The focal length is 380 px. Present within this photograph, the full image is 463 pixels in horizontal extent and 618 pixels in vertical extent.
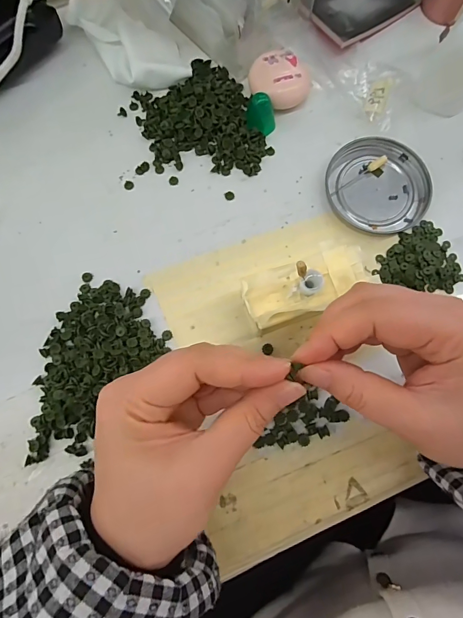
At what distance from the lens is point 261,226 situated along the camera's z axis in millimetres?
283

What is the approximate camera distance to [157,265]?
0.279 metres

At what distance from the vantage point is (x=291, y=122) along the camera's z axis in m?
0.299

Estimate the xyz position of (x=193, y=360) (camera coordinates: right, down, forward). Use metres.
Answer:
(-0.016, 0.023, 0.168)

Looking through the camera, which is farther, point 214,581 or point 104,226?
point 104,226

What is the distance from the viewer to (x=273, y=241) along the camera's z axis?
281 mm

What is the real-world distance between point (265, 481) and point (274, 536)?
0.109ft

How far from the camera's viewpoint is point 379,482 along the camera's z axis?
24.4cm

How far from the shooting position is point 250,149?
0.289 metres

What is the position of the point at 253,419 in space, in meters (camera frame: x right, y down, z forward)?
(0.011, 0.050, 0.175)

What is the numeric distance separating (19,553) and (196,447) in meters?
0.089

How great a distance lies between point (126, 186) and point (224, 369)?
0.189 meters

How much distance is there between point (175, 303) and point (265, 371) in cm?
11.9

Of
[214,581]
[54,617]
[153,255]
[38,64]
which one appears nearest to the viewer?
[54,617]

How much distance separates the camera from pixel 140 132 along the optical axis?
29.9 cm

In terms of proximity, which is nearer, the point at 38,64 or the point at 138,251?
the point at 138,251

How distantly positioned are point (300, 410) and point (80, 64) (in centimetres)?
32.9

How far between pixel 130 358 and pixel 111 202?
0.122m

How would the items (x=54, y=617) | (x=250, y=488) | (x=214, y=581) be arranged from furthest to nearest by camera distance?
(x=250, y=488) > (x=214, y=581) > (x=54, y=617)

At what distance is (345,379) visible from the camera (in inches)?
6.91

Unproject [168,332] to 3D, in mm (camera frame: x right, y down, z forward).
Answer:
(-43, 16, 268)

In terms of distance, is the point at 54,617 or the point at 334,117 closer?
the point at 54,617

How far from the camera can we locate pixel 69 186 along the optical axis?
11.55 inches
